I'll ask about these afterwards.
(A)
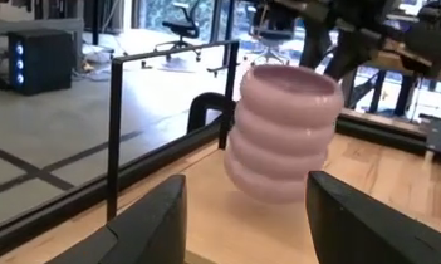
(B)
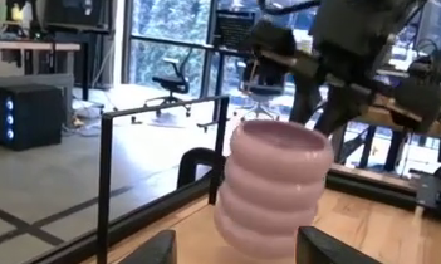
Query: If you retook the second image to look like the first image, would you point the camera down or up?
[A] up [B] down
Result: [B] down
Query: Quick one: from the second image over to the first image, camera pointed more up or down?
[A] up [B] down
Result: [B] down
